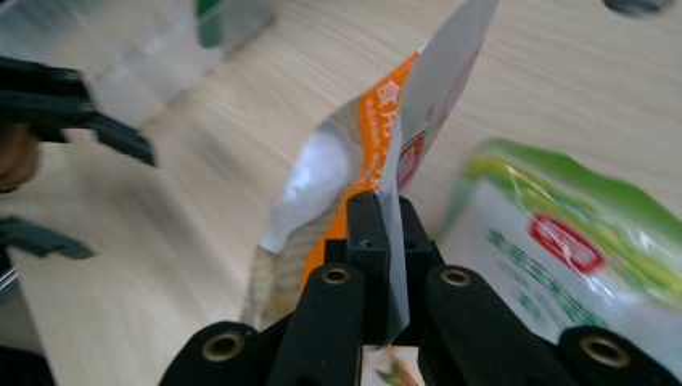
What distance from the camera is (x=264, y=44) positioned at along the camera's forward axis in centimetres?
36.6

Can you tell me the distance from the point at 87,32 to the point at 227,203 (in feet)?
0.91

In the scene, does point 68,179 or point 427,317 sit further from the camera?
point 68,179

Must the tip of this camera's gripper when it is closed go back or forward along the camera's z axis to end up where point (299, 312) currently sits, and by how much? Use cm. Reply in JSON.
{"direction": "back", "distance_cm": 5.2}

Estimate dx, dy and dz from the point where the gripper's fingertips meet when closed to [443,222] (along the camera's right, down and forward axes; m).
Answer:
(0.059, 0.013, 0.120)

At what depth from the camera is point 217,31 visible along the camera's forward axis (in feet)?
1.11

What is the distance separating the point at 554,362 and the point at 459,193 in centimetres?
19.9

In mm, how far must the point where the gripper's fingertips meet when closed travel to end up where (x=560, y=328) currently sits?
150

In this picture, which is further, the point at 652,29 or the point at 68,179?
the point at 68,179

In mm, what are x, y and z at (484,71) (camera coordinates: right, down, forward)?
(117, -98, 282)

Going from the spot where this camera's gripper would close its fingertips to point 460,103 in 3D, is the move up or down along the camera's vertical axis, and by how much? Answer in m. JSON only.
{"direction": "up", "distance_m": 0.076}

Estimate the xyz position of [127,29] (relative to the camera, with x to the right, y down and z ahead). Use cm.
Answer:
(-24.5, -18.8, 40.0)

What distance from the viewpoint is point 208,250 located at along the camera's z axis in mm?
267

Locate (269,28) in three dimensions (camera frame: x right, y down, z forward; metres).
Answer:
(-0.077, -0.179, 0.377)

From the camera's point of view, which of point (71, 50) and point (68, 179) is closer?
point (68, 179)

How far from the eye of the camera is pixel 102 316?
261mm

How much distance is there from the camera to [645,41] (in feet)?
0.85

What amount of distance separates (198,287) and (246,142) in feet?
0.42

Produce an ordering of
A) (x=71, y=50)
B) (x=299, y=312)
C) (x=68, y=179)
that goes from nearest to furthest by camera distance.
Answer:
(x=299, y=312)
(x=68, y=179)
(x=71, y=50)

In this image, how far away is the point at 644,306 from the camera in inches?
7.28

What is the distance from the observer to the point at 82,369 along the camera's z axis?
0.803 feet

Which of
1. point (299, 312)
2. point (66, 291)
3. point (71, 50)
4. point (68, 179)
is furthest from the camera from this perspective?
point (71, 50)

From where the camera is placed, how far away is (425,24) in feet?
1.06

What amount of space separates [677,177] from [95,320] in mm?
405

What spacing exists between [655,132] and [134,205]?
39.7cm

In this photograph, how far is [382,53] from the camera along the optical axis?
1.046ft

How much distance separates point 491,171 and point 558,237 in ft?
0.19
